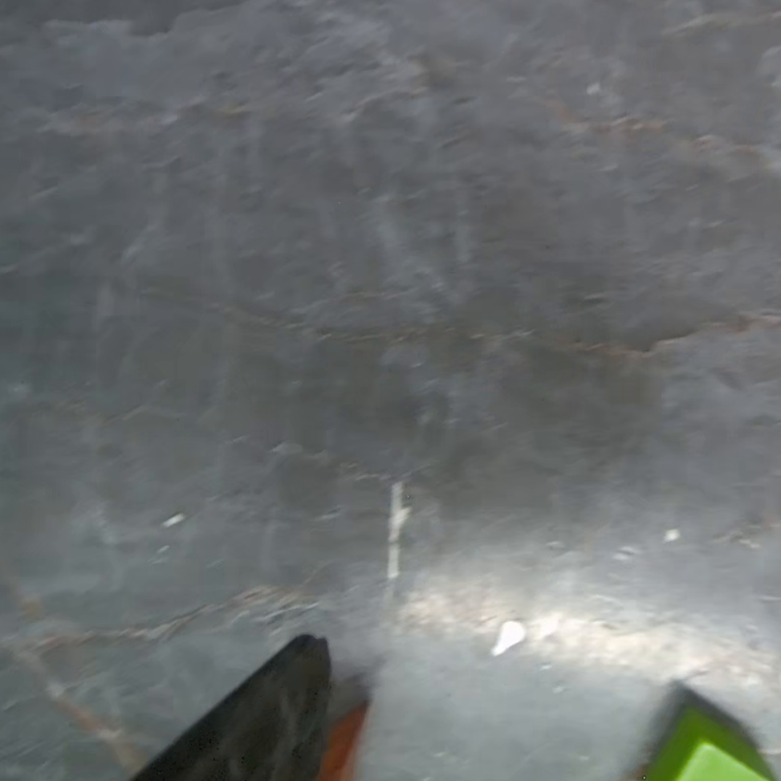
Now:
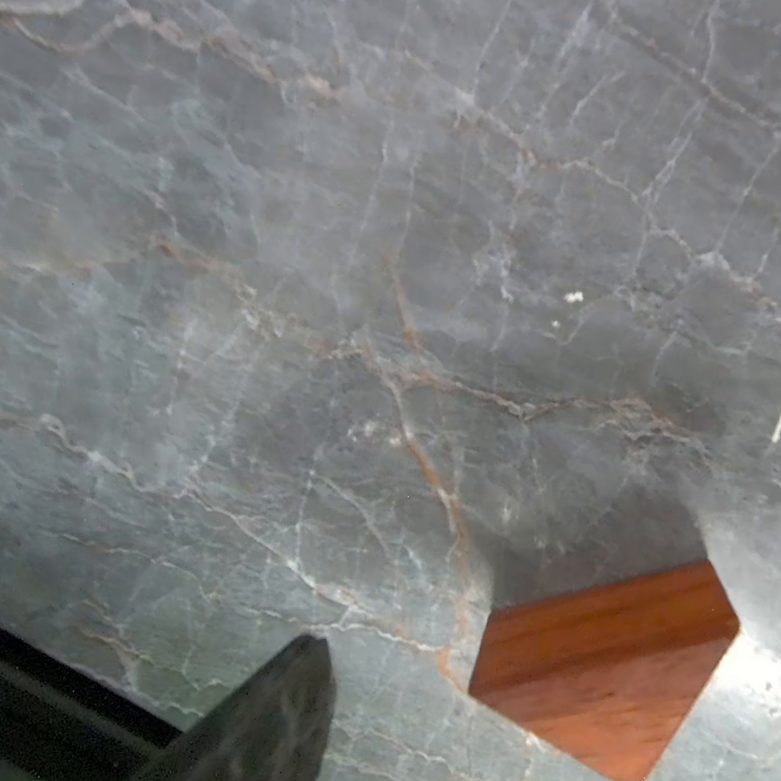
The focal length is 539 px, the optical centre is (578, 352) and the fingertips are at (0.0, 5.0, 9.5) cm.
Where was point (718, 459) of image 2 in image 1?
[348, 611]
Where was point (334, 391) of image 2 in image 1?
out of view
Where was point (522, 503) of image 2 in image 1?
[184, 714]
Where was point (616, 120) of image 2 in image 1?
[162, 365]
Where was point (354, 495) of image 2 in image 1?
[21, 767]
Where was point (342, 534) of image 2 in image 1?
out of view
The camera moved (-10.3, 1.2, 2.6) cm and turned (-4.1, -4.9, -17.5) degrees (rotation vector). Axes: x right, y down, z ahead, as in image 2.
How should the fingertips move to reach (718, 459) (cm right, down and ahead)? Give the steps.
Same point in image 1: (348, 611)
Lens distortion: small
Without the rotation = (348, 611) rotated by (4.1, 4.9, 17.5) degrees = (349, 489)
Shift in x = 349 - 718 = -369 px
Pixels from centre = 349 - 578 = -229 px
Depth = (focal length · move right - pixels from centre · move ahead) / shift = (539 · (-10.3) - (-229) · 2.6) / (-369) = (-5551.7 - (-595.4)) / (-369) = -4956.3 / (-369) = 13.4 cm
Right of the camera ≈ 3.5 cm
Down from the camera ≈ 2.5 cm
Offset = (right, down, depth) - fingertips = (3.5, 2.5, 13.4) - (0.0, 5.0, 9.5) = (3.5, -2.5, 3.9) cm
Is that point where the fingertips would close? no
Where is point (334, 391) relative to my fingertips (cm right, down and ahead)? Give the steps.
Same point in image 1: out of view, so can't triangulate
Estimated depth ≈ 13.4 cm
Right of the camera = (x - centre x) · depth / focal length = (334 - 578) · 13.4 / 539 = -6.1 cm
Down from the camera = (y - centre y) · depth / focal length = (391 - 352) · 13.4 / 539 = 1.0 cm
Offset = (right, down, depth) - fingertips = (-6.1, 1.0, 13.4) - (0.0, 5.0, 9.5) = (-6.1, -4.0, 3.9) cm
Is that point where the fingertips would close? no
